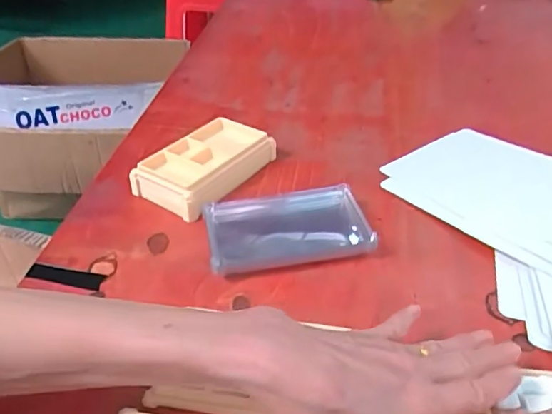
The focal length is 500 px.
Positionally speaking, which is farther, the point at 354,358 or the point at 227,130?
the point at 227,130

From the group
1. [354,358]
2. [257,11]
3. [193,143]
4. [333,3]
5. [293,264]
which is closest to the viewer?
[354,358]

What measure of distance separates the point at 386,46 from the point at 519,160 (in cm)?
35.0

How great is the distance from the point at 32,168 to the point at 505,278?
1349 mm

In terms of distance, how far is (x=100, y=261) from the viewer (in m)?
0.425

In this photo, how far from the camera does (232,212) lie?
461 mm

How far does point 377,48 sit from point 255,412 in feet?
2.133

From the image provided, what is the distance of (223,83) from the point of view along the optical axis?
71.8 cm

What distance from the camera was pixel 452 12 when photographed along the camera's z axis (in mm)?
1004

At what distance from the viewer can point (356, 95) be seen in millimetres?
661

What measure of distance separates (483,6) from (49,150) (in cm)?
114.5

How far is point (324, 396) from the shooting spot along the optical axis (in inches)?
9.46

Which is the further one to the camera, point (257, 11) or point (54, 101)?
point (54, 101)

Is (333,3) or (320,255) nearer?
(320,255)

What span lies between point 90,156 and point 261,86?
834mm

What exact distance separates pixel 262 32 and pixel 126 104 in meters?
0.621

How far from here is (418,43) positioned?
2.724ft

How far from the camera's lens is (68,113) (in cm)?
136.8

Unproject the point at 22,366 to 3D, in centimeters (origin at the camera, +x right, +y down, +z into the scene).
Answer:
(-12.7, 8.0, 24.8)

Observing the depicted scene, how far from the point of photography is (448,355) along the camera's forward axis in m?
0.297

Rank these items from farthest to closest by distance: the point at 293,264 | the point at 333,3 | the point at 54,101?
the point at 54,101 → the point at 333,3 → the point at 293,264

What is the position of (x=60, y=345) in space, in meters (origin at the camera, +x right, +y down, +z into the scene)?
(-0.107, 0.069, 0.247)

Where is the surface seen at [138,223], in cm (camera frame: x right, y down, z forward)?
(-13.1, 1.6, 47.1)
